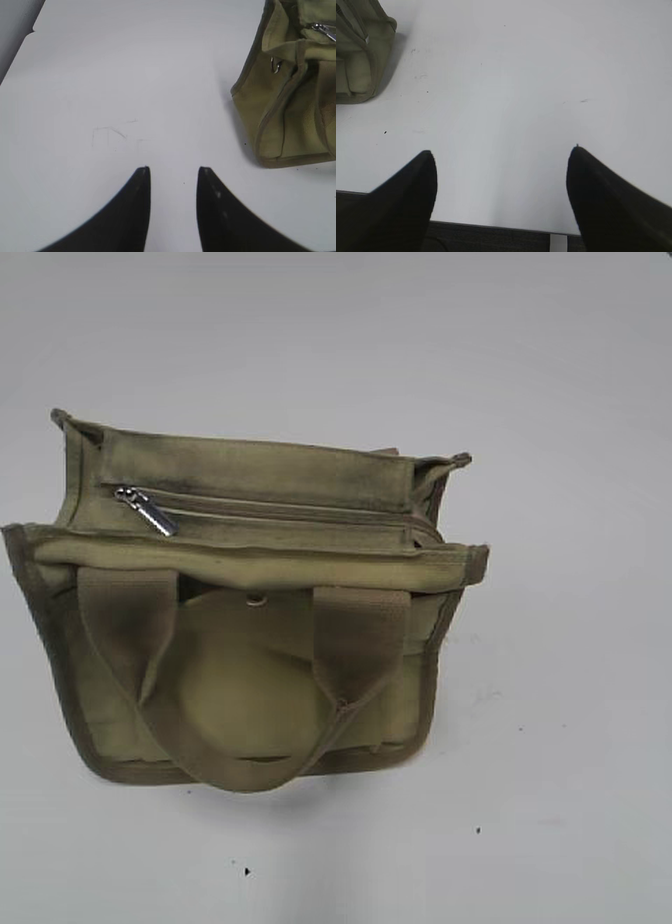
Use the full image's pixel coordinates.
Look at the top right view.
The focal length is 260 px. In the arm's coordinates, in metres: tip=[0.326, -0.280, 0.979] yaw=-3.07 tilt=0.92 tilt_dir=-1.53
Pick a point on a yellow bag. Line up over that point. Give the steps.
Yellow bag: at (360, 58)
Spot straight below the gripper: (492, 223)
Error right in the image ≈ -0.186 m
Error up in the image ≈ 0.211 m
Image right, in the arm's axes = (cos(yaw), sin(yaw)) = (cos(-3.07), sin(-3.07)) = (-0.997, -0.072)
Image up, in the arm's axes = (-sin(yaw), cos(yaw)) = (0.072, -0.997)
Move = error right × image right + error up × image up = -0.186 × (-0.997, -0.072) + 0.211 × (0.072, -0.997) = (0.201, -0.197) m
Target = tip + move = (0.326, -0.280) + (0.201, -0.197) = (0.527, -0.477) m
Distance to move = √(0.201² + (-0.197)²) = 0.281 m
Already lined up (within 0.02 m)? 0.281 ≥ 0.02, so no
